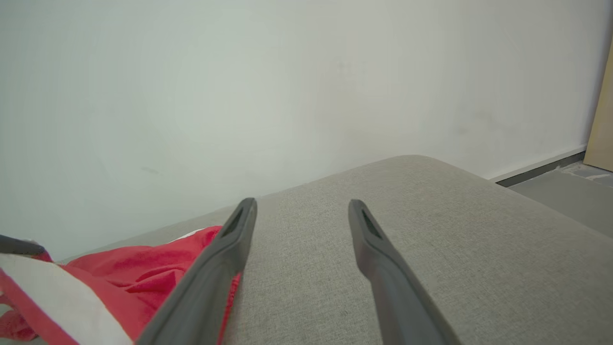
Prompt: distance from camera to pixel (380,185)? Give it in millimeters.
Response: around 377 mm

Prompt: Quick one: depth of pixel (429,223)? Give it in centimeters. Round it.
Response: around 26 cm

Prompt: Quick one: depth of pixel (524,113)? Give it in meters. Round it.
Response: around 0.73 m

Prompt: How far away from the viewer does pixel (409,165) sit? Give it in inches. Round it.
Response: around 16 in

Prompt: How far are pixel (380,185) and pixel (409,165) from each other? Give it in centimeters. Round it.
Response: around 8 cm

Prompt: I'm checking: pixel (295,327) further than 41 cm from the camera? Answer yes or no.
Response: no

